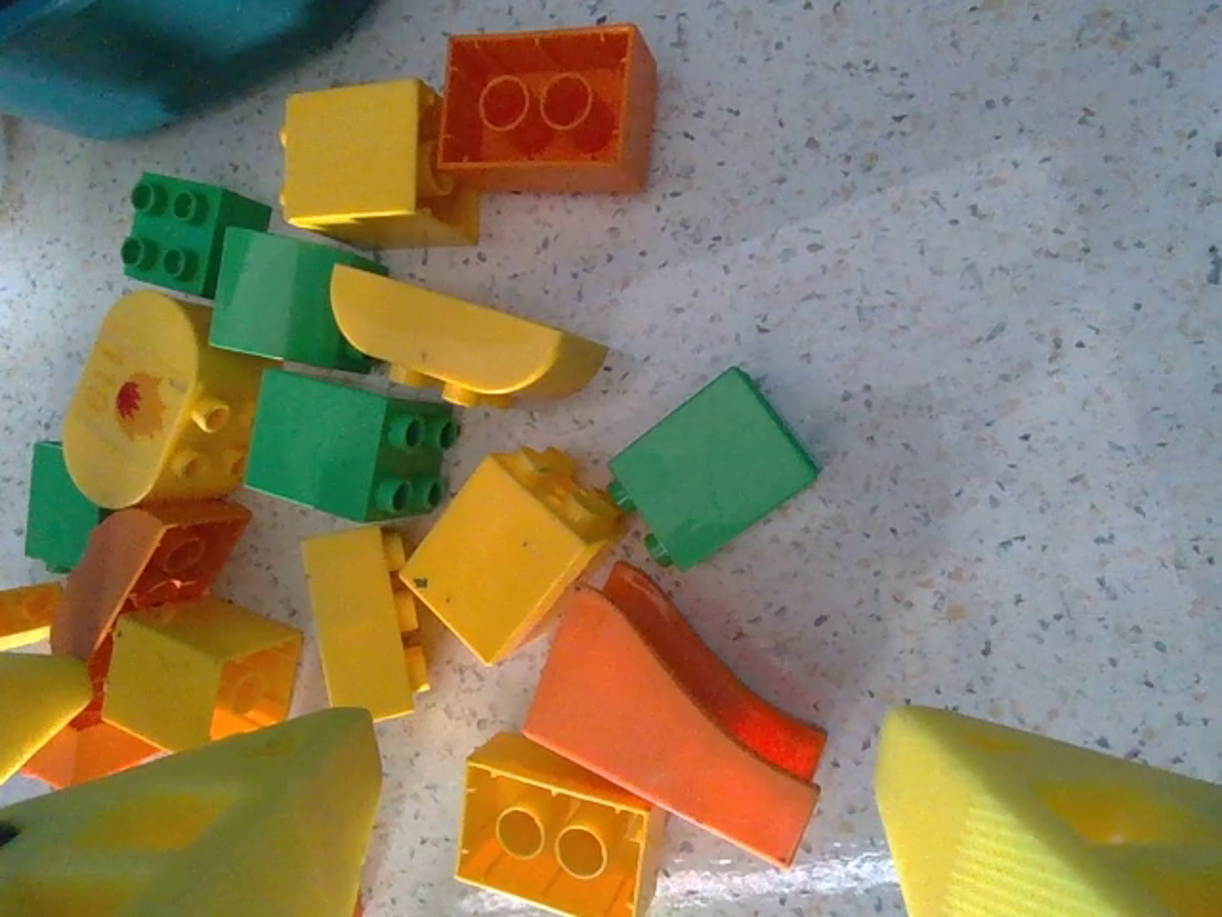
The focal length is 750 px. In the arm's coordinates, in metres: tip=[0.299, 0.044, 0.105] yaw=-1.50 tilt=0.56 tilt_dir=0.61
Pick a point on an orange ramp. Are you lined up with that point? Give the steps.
Orange ramp: pixel (669, 736)
Where the gripper would land: (743, 609)
Offset right in the picture ≈ -0.011 m
Offset up in the picture ≈ -0.022 m
Picture right, in the arm's axes = (cos(yaw), sin(yaw)) = (cos(-1.50), sin(-1.50)) = (0.071, -0.997)
Picture up, in the arm's axes = (-sin(yaw), cos(yaw)) = (0.997, 0.071)
Move = offset right × picture right + offset up × picture up = -0.011 × (0.071, -0.997) + (-0.022) × (0.997, 0.071) = (-0.023, 0.009) m
New position = tip + move = (0.299, 0.044) + (-0.023, 0.009) = (0.276, 0.053) m
Distance to move = √((-0.023)² + 0.009²) = 0.025 m
Lined up (within 0.02 m)? 0.025 ≥ 0.02, so no
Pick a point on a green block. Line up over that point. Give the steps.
Green block: pixel (713, 465)
Where the gripper would land: (743, 609)
Offset right in the picture ≈ -0.004 m
Offset up in the picture ≈ 0.035 m
Picture right, in the arm's axes = (cos(yaw), sin(yaw)) = (cos(-1.50), sin(-1.50)) = (0.071, -0.997)
Picture up, in the arm's axes = (-sin(yaw), cos(yaw)) = (0.997, 0.071)
Move = offset right × picture right + offset up × picture up = -0.004 × (0.071, -0.997) + 0.035 × (0.997, 0.071) = (0.035, 0.006) m
New position = tip + move = (0.299, 0.044) + (0.035, 0.006) = (0.334, 0.050) m
Distance to move = √(0.035² + 0.006²) = 0.036 m
Lined up to begin with (within 0.02 m)? 0.036 ≥ 0.02, so no
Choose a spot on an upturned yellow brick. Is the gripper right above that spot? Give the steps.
Upturned yellow brick: pixel (556, 833)
Where the gripper would land: (743, 609)
Offset right in the picture ≈ -0.042 m
Offset up in the picture ≈ -0.053 m
Picture right, in the arm's axes = (cos(yaw), sin(yaw)) = (cos(-1.50), sin(-1.50)) = (0.071, -0.997)
Picture up, in the arm's axes = (-sin(yaw), cos(yaw)) = (0.997, 0.071)
Move = offset right × picture right + offset up × picture up = -0.042 × (0.071, -0.997) + (-0.053) × (0.997, 0.071) = (-0.056, 0.038) m
New position = tip + move = (0.299, 0.044) + (-0.056, 0.038) = (0.243, 0.082) m
Distance to move = √((-0.056)² + 0.038²) = 0.068 m
Lined up (within 0.02 m)? 0.068 ≥ 0.02, so no
